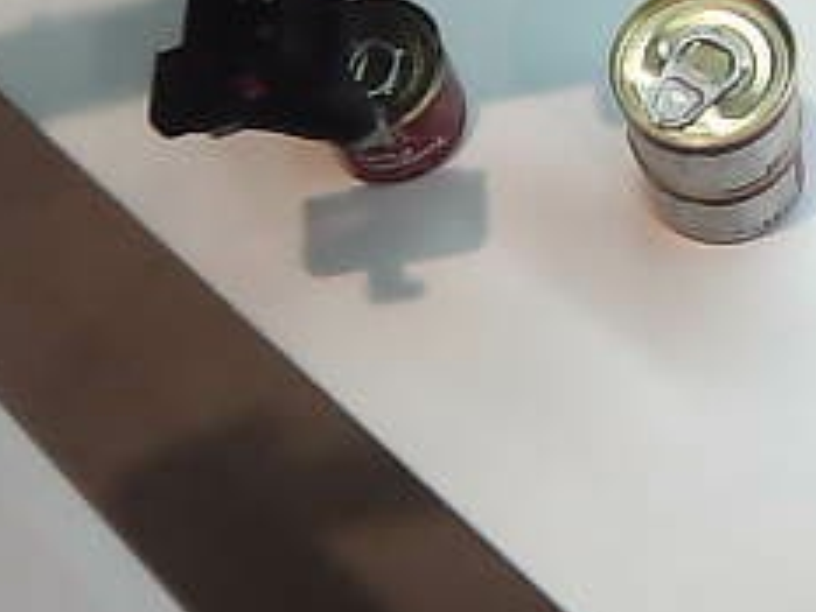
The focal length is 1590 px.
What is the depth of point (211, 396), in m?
1.371
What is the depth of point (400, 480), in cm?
51.5
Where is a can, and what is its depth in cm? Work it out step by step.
Position in the image: (397, 61)
Opposite edges: (402, 178), (410, 3)
Size in the image = √((410 - 402)² + (178 - 3)²) = 175 px
Real size ≈ 5.9 cm
Depth = focal length × real size / size in the image = 1590 × 5.9 / 175 = 53.6 cm
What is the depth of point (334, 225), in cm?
54.5
